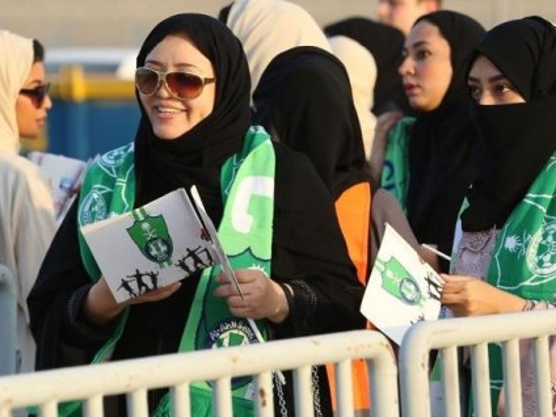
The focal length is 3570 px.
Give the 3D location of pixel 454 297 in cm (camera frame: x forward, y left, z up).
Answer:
(787, -39, -20)

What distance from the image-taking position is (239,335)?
8.18m

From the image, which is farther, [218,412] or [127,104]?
[127,104]

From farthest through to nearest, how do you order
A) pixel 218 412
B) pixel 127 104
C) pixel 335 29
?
pixel 127 104 > pixel 335 29 > pixel 218 412

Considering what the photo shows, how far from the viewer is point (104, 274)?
7.97 meters

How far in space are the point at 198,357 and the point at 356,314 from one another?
2.30 meters

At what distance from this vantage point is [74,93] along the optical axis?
29914 millimetres

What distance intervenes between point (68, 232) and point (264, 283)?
0.85 meters

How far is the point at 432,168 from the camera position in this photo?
12670mm

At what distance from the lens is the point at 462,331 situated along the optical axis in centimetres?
698

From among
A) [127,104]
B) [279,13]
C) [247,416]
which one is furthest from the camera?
[127,104]

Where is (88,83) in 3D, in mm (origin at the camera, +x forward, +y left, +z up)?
(30226, 1605, 1061)

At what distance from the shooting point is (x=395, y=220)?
970 cm

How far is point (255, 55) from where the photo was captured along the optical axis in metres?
11.8

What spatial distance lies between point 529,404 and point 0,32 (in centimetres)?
500

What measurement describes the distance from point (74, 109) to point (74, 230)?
21.2 meters

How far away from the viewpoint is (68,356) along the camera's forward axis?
853cm

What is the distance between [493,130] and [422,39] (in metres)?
4.22

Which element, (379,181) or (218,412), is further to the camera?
(379,181)

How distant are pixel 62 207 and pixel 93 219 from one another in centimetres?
480

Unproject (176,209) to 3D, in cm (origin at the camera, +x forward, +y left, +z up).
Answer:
(768, 22, 0)

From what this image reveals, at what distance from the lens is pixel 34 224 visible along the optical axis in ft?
37.9

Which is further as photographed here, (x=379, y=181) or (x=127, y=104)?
(x=127, y=104)
